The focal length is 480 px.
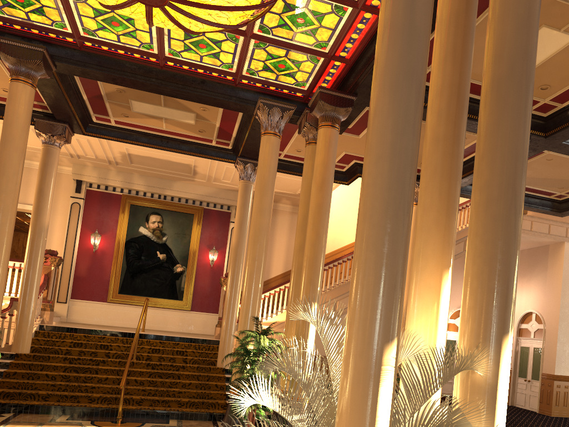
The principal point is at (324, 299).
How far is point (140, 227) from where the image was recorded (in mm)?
15460

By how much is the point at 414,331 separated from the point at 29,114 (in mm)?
7156

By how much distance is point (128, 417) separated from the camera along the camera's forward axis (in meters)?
9.25

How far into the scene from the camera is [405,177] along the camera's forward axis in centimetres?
299

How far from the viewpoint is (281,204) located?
1703cm

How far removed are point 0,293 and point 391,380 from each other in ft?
22.7

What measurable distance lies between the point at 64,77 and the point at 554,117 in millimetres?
8795

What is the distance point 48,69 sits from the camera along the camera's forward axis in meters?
7.71

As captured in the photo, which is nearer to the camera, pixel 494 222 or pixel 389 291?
pixel 389 291

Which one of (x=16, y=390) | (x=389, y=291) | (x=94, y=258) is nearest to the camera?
(x=389, y=291)

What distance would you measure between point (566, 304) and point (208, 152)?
40.0ft

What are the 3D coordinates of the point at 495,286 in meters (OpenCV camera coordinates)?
(1.13, -0.09, 3.16)

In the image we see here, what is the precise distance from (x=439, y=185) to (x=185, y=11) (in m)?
4.06

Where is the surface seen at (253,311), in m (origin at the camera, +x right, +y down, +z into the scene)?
(-1.19, 0.20, 8.31)

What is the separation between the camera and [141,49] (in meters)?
7.72

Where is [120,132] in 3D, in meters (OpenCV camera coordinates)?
(-4.72, -3.86, 11.14)

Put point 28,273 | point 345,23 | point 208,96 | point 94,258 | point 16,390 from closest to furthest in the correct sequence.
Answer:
point 345,23 → point 208,96 → point 16,390 → point 28,273 → point 94,258

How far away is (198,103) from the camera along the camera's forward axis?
9498 millimetres

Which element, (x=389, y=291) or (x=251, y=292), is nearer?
(x=389, y=291)

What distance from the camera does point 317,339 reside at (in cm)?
1338

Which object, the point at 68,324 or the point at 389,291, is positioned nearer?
the point at 389,291

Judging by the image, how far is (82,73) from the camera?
318 inches

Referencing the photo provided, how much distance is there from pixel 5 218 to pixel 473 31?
22.7 ft
